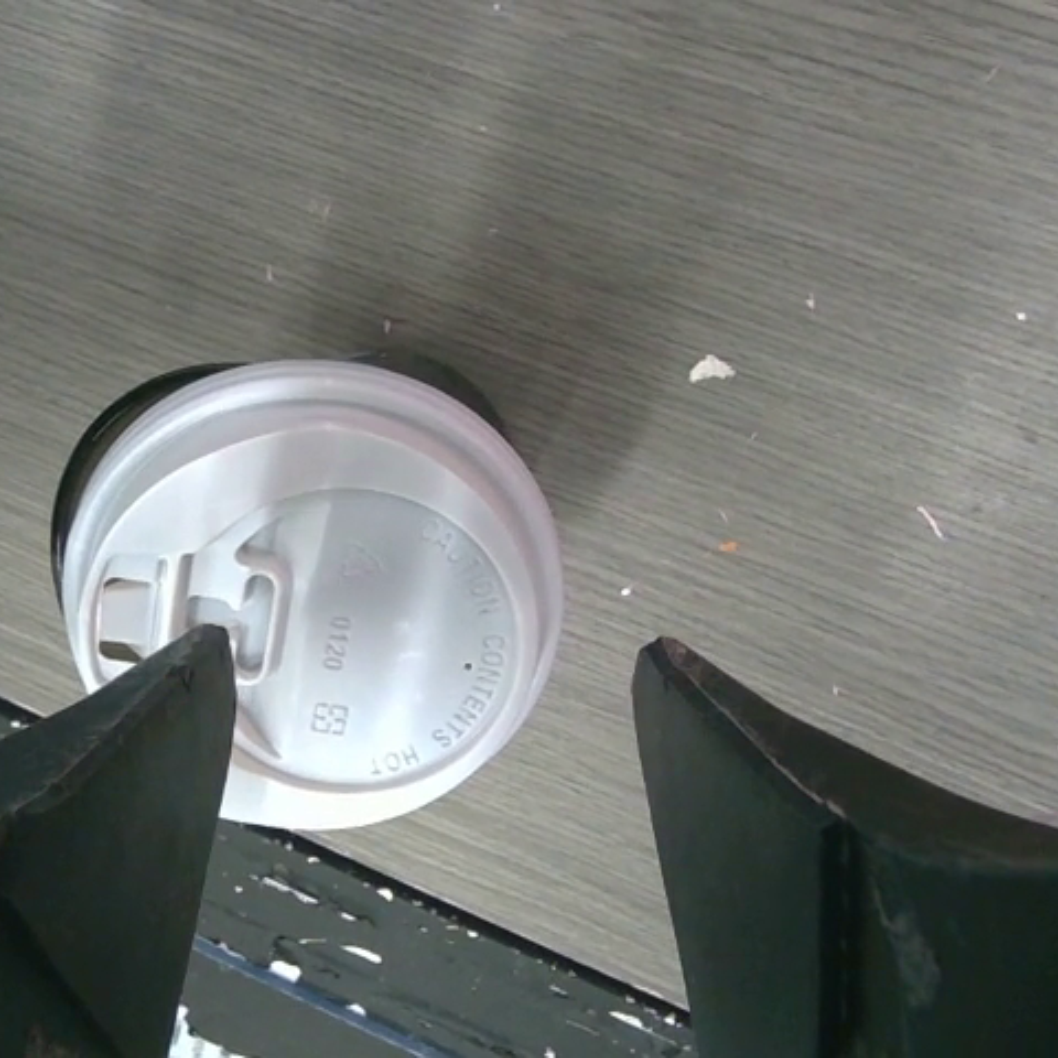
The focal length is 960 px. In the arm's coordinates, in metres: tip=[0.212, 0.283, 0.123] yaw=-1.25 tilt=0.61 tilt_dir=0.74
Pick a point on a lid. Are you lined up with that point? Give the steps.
Lid: at (316, 516)
Spot straight below the gripper: (456, 622)
Error right in the image: about -0.021 m
Error up in the image: about 0.019 m
Image right, in the arm's axes = (cos(yaw), sin(yaw)) = (cos(-1.25), sin(-1.25)) = (0.315, -0.949)
Image up, in the arm's axes = (-sin(yaw), cos(yaw)) = (0.949, 0.315)
Move = error right * image right + error up * image up = -0.021 * (0.315, -0.949) + 0.019 * (0.949, 0.315) = (0.011, 0.026) m
Target = tip + move = (0.212, 0.283) + (0.011, 0.026) = (0.223, 0.309) m
Length of the move = sqrt(0.011^2 + 0.026^2) = 0.028 m
Lined up (within 0.02 m)? 0.028 >= 0.02, so no
